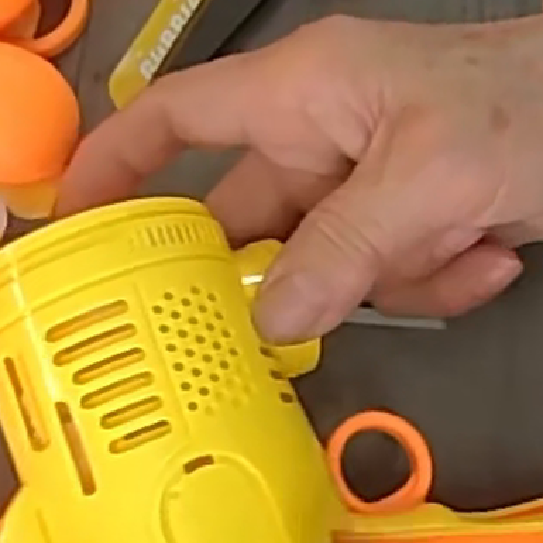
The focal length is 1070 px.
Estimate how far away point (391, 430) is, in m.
0.24
